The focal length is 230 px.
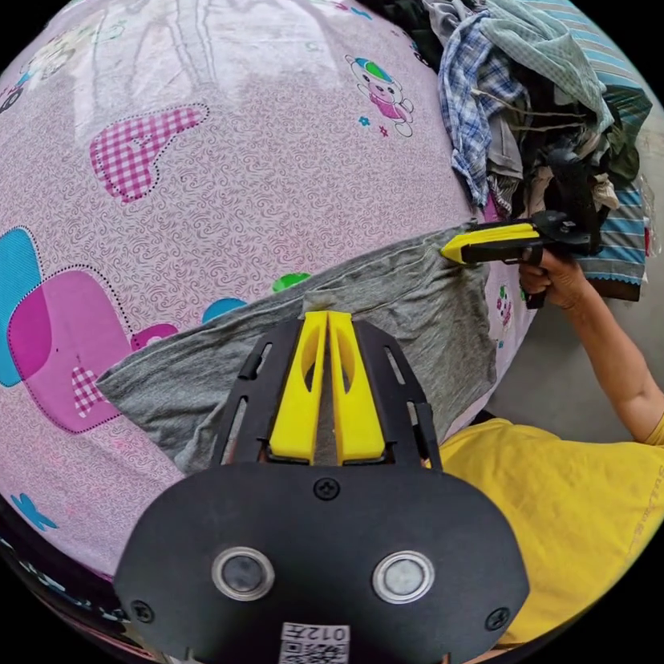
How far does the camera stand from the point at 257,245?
0.678 ft

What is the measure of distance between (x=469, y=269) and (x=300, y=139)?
0.400 metres

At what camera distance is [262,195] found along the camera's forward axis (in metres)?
0.198

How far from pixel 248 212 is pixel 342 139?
6.68 inches

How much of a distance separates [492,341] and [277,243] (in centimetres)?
57.8

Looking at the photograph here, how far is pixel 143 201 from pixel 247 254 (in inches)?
4.72

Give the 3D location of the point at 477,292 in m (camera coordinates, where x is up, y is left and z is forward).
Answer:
(0.085, -0.329, 0.444)

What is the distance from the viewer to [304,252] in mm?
233

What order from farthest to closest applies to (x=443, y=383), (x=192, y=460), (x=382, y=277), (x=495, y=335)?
(x=495, y=335)
(x=443, y=383)
(x=382, y=277)
(x=192, y=460)

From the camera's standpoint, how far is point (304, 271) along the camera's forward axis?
0.236 m

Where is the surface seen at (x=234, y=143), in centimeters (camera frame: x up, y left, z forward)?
(19.5, 9.9, 16.9)

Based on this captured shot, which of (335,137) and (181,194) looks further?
(335,137)

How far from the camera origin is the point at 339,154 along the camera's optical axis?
23.1 centimetres

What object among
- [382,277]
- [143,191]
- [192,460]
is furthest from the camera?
[382,277]

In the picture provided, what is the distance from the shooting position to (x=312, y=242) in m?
0.236

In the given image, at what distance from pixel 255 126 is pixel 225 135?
0.118 ft

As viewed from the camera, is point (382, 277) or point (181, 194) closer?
point (181, 194)

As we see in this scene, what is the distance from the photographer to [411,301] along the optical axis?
317 mm

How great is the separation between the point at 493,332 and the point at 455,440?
326 mm

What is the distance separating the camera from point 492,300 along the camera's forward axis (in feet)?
1.774

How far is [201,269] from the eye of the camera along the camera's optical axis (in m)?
0.186

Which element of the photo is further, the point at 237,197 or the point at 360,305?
the point at 360,305

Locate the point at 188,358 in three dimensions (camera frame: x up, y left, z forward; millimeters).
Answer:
(-27, 140, 194)
